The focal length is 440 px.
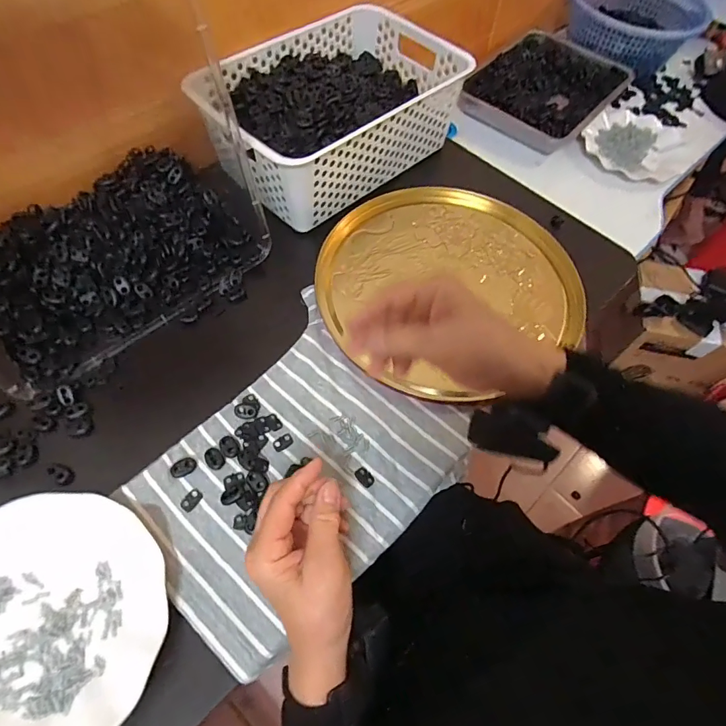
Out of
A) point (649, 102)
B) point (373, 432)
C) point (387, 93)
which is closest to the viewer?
point (373, 432)

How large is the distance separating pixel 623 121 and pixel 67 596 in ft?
3.571

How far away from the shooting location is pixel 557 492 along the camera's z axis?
3.736 feet

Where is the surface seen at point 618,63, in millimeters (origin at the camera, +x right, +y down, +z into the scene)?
(524, -615, 903)

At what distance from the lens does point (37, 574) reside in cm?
34.9

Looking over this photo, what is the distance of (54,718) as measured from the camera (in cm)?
30.1

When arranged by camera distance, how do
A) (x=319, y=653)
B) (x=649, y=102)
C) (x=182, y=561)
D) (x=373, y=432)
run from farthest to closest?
(x=649, y=102)
(x=373, y=432)
(x=182, y=561)
(x=319, y=653)

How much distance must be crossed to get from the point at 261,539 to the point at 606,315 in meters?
1.263

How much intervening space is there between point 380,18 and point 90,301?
1.743 ft

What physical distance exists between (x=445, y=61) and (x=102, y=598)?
0.692 meters

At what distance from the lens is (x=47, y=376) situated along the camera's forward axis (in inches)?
16.64

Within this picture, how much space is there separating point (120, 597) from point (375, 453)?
0.765 ft

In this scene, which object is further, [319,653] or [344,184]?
[344,184]

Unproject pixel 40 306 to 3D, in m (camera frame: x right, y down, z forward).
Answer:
(-0.326, -0.057, 0.445)

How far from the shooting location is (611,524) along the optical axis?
0.879m

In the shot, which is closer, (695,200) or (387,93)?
(387,93)

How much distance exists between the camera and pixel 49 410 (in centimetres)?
41.0

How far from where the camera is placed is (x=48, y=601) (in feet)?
1.114

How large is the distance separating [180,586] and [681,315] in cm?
121.1

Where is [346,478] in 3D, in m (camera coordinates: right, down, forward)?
(-0.015, 0.104, 0.395)

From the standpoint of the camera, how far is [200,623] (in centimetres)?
33.5

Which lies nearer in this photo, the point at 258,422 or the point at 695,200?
the point at 258,422

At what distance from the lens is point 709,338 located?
105.2 centimetres
